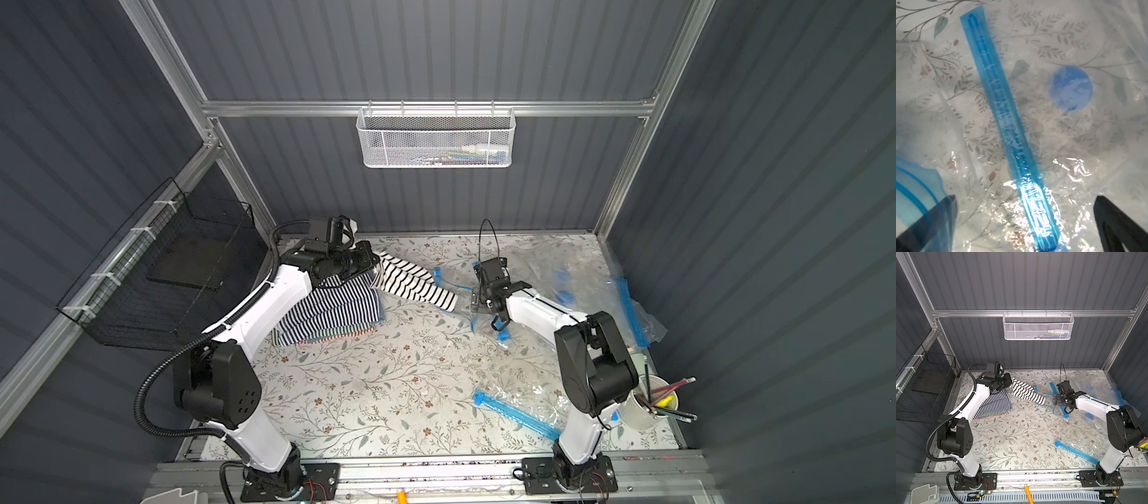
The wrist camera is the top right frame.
**how far is the blue zip strip @ <1004, 118> off the gripper centerline, left or right?
Options: right: 30 millimeters | left: 30 millimeters**
left: 30 millimeters

**How far must the end effector move forward until its tips are level with the blue zip strip @ <1004, 118>?
Options: 96 millimeters | 45 millimeters | 66 millimeters**
96 millimeters

**Say whether I should move up or down, in my camera's view, to point at the blue zip strip @ <1004, 118>.
Options: up | down**
up

